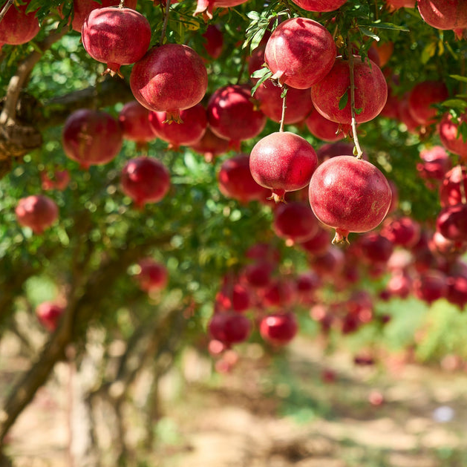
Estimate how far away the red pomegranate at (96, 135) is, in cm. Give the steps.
Opposite edges: (61, 138), (122, 138)
Actual size ≈ 19.2 cm
Size in pixels = 122 - 61 = 61 px
Focal length ≈ 750 px
Distance = focal length * actual size / size in pixels = 750 * 19.2 / 61 = 236.1 cm
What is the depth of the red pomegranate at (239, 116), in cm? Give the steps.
Opposite edges: (219, 88), (252, 138)
Actual size ≈ 16.7 cm
Size in pixels = sqrt((252 - 219)^2 + (138 - 88)^2) = 60 px
Distance = focal length * actual size / size in pixels = 750 * 16.7 / 60 = 208.8 cm
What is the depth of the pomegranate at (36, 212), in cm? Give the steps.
Opposite edges: (15, 213), (58, 213)
Actual size ≈ 18.7 cm
Size in pixels = 58 - 15 = 43 px
Distance = focal length * actual size / size in pixels = 750 * 18.7 / 43 = 326.2 cm
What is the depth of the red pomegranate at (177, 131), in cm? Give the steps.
Opposite edges: (152, 130), (207, 122)
Actual size ≈ 15.8 cm
Size in pixels = sqrt((207 - 152)^2 + (130 - 122)^2) = 56 px
Distance = focal length * actual size / size in pixels = 750 * 15.8 / 56 = 211.6 cm
